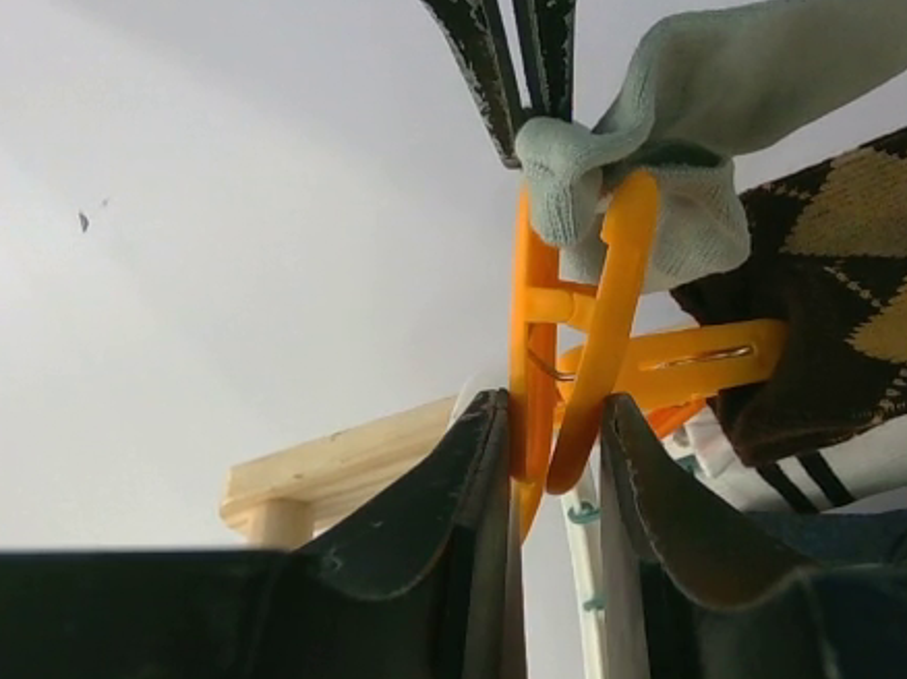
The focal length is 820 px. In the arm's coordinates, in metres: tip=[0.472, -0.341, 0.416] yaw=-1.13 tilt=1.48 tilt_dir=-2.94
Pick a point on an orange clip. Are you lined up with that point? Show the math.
Orange clip: pixel (593, 299)
Going straight down, the gripper lands at: (554, 414)
Offset right in the image ~ -0.017 m (as if seen from straight overhead; perspective puts the point's pixel right of the landing spot)
Offset up in the image ~ -0.008 m (as if seen from straight overhead; perspective puts the point's pixel above the landing spot)
Image right, in the arm's axes = (cos(yaw), sin(yaw)) = (cos(-1.13), sin(-1.13)) = (0.427, -0.904)
Image up, in the arm's axes = (-sin(yaw), cos(yaw)) = (0.904, 0.427)
Move = offset right * image right + offset up * image up = -0.017 * (0.427, -0.904) + (-0.008) * (0.904, 0.427) = (-0.014, 0.012) m
Target = tip + move = (0.472, -0.341) + (-0.014, 0.012) = (0.458, -0.329) m
Distance to move = sqrt((-0.014)**2 + 0.012**2) = 0.018 m
Lined up (within 0.02 m)? 0.018 < 0.02, so yes
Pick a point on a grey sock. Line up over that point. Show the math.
Grey sock: pixel (748, 69)
Going straight down, the gripper lands at: (554, 414)
Offset right in the image ~ -0.038 m (as if seen from straight overhead; perspective puts the point's pixel right of the landing spot)
Offset up in the image ~ -0.030 m (as if seen from straight overhead; perspective puts the point's pixel above the landing spot)
Image right, in the arm's axes = (cos(yaw), sin(yaw)) = (cos(-1.13), sin(-1.13)) = (0.427, -0.904)
Image up, in the arm's axes = (-sin(yaw), cos(yaw)) = (0.904, 0.427)
Move = offset right * image right + offset up * image up = -0.038 * (0.427, -0.904) + (-0.030) * (0.904, 0.427) = (-0.043, 0.022) m
Target = tip + move = (0.472, -0.341) + (-0.043, 0.022) = (0.429, -0.319) m
Distance to move = sqrt((-0.043)**2 + 0.022**2) = 0.048 m
Lined up before the move (within 0.02 m)? 0.048 >= 0.02, so no
